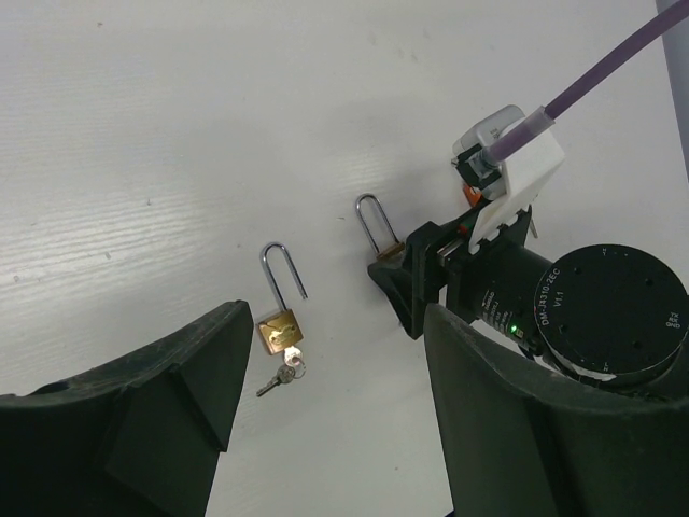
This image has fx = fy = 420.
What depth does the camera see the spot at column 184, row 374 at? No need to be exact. 0.09 m.
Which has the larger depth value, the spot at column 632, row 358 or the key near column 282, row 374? The key near column 282, row 374.
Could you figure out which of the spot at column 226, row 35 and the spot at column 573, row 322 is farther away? The spot at column 226, row 35.
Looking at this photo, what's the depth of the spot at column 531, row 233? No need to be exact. 0.47 m.
